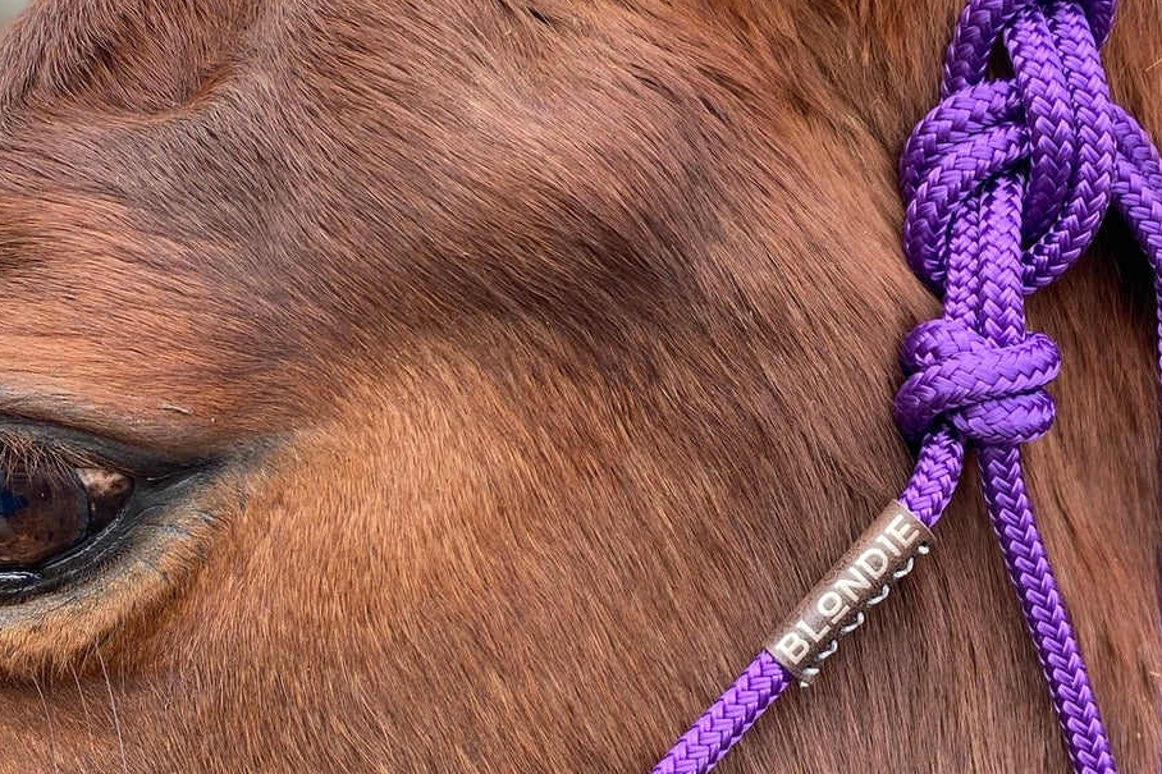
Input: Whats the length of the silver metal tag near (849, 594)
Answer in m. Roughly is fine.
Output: 0.04 metres.
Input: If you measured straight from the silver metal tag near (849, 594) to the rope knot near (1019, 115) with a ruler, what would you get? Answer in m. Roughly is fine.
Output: 0.09 metres.
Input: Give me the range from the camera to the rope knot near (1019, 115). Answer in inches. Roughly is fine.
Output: 17 inches.
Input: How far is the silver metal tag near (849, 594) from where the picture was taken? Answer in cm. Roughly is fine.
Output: 44 centimetres.
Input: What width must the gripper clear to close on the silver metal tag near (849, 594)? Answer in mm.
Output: 10 millimetres.
